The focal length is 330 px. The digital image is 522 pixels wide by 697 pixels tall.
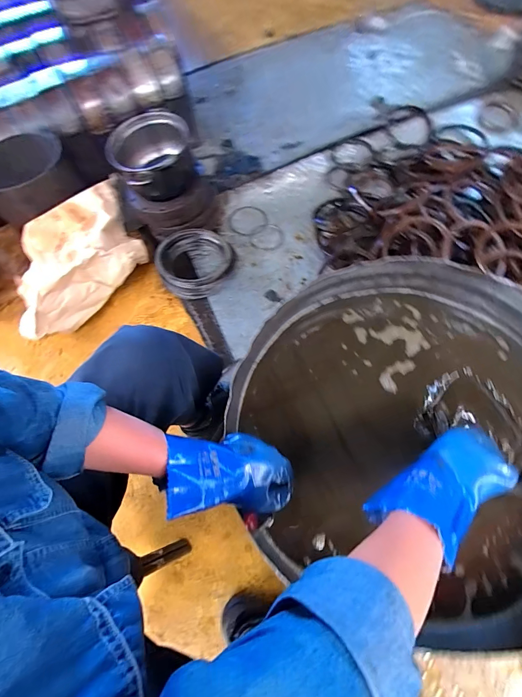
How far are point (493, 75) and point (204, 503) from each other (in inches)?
73.81

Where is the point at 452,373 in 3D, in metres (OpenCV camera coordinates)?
(0.338, 0.045, 0.565)

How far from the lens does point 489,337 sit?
1.883 ft

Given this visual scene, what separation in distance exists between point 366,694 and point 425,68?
1874 millimetres

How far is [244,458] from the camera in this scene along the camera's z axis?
43.0 centimetres

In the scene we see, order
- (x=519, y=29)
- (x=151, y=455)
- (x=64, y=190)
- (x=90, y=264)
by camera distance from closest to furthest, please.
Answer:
(x=151, y=455) → (x=90, y=264) → (x=64, y=190) → (x=519, y=29)

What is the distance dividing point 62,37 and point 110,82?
61.2 cm

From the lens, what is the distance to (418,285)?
23.90 inches

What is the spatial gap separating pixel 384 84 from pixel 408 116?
0.340 m

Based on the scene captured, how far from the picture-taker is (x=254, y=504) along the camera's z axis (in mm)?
429

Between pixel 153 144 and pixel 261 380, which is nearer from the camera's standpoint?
pixel 261 380

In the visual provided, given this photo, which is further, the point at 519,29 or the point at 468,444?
the point at 519,29

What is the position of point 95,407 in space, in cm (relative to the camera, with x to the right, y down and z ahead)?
(-18.2, 6.7, 36.4)

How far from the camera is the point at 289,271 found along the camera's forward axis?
3.363 feet

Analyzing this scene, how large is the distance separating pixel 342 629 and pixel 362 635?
0.013 metres

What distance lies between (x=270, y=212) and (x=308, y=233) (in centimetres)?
17.6

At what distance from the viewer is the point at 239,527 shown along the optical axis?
29.81 inches

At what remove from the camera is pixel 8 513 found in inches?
9.73

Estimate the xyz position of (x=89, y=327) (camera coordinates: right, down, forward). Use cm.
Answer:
(-54.5, -6.4, 106.3)

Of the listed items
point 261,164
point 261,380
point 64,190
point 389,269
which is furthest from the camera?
point 261,164

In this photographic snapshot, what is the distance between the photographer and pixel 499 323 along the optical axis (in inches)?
22.28

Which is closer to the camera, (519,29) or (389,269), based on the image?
(389,269)

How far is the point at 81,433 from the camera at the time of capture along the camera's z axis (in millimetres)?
337
